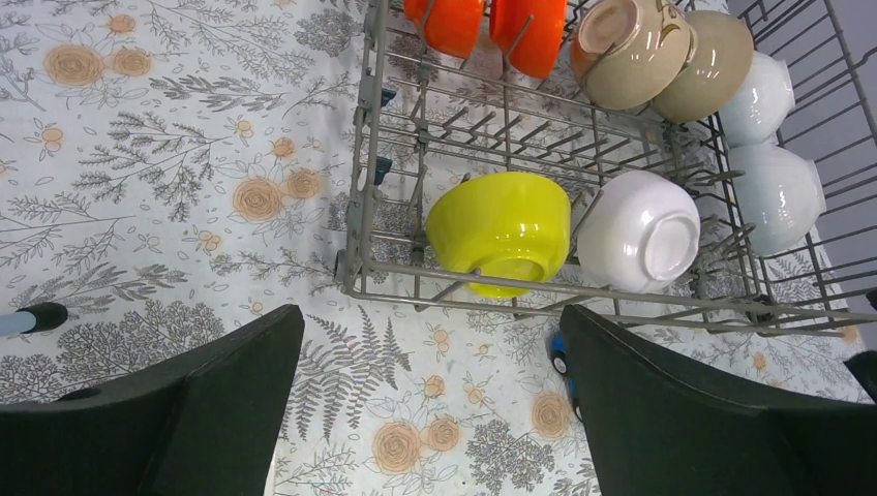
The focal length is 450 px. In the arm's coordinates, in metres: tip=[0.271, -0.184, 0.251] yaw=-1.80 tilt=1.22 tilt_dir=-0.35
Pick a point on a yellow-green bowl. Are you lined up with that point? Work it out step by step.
Yellow-green bowl: pixel (500, 228)
Going straight down, the gripper lands at: (339, 364)
Offset right in the image ~ 0.079 m
Offset up in the image ~ 0.079 m
Image right, in the arm's axes = (cos(yaw), sin(yaw)) = (cos(-1.80), sin(-1.80)) = (-0.227, -0.974)
Image up, in the arm's axes = (-sin(yaw), cos(yaw)) = (0.974, -0.227)
Move = offset right * image right + offset up * image up = 0.079 * (-0.227, -0.974) + 0.079 * (0.974, -0.227) = (0.059, -0.095) m
New position = tip + move = (0.271, -0.184) + (0.059, -0.095) = (0.330, -0.279) m
Distance to move = sqrt(0.059**2 + (-0.095)**2) = 0.112 m
Lined up (within 0.02 m)? 0.112 >= 0.02, so no
